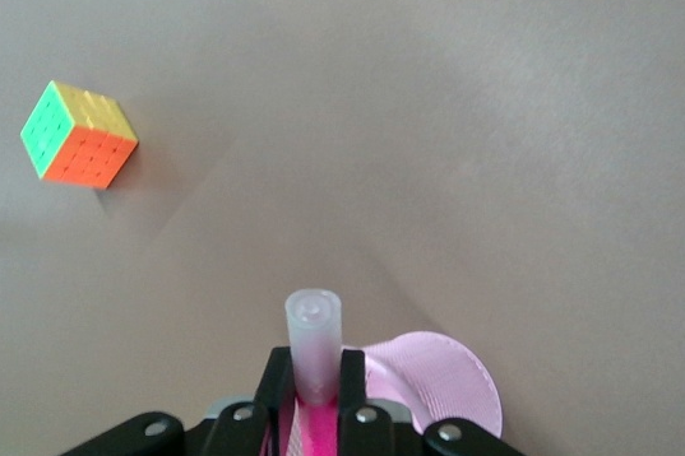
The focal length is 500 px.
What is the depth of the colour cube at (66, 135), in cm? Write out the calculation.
Real size ≈ 8.6 cm
Edge pixels: (27, 123), (129, 154)
Apparent size = sqrt((129 - 27)^2 + (154 - 123)^2) = 107 px
Depth = focal length * real size / apparent size = 500 * 8.6 / 107 = 40.2 cm
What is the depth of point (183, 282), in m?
0.386
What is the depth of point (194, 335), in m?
0.374
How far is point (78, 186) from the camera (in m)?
0.470
